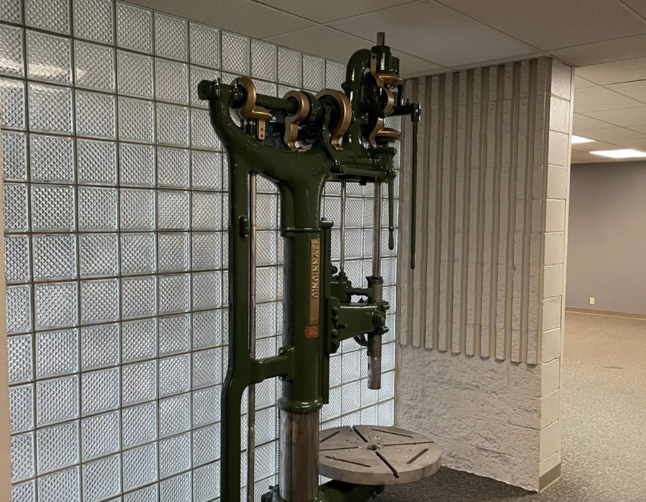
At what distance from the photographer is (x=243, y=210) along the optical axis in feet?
6.40

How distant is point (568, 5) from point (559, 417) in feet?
7.13

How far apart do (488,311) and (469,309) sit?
115mm

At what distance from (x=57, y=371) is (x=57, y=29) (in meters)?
1.18

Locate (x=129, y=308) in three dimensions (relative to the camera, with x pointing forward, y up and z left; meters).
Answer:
(2.35, -0.22, 0.74)

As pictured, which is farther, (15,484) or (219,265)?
(219,265)

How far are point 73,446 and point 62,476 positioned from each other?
106 millimetres

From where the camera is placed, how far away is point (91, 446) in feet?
7.42

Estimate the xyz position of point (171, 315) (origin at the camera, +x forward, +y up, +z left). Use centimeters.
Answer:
(251, -26, 62)

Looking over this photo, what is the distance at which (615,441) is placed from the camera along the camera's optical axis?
3990mm

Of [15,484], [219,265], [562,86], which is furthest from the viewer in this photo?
[562,86]

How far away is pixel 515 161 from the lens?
3234mm

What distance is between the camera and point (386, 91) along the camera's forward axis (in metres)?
2.31

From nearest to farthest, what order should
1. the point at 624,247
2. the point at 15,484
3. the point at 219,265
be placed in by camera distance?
the point at 15,484 < the point at 219,265 < the point at 624,247

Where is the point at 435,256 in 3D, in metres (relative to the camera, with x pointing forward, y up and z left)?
(3.55, -0.03, -0.65)

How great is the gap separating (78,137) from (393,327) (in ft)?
7.24

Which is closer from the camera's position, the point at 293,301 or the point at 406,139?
the point at 293,301

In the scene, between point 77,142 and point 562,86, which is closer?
point 77,142

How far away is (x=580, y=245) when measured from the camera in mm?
9055

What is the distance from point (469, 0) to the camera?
2.22 meters

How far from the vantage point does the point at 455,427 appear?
351 centimetres

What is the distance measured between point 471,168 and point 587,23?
105cm

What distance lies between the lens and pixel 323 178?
2176 millimetres
